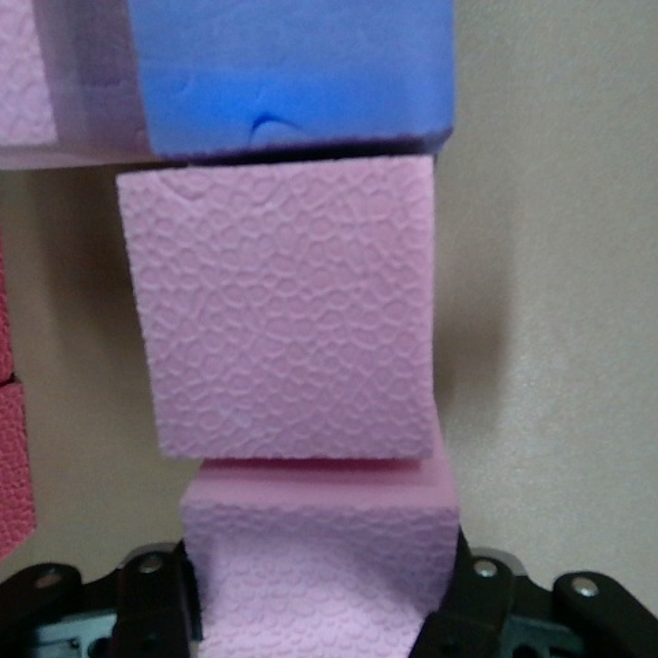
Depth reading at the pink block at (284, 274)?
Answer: 103 mm
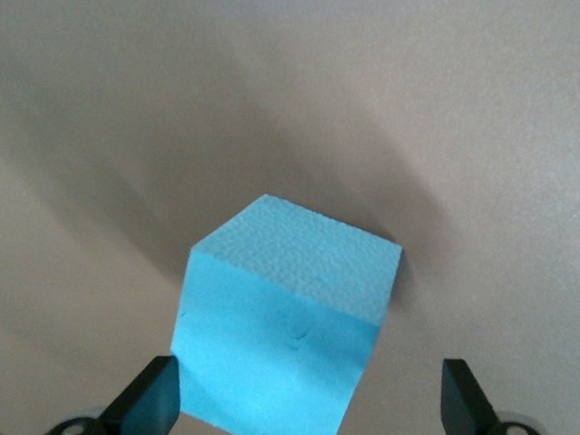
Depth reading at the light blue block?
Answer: 125 mm
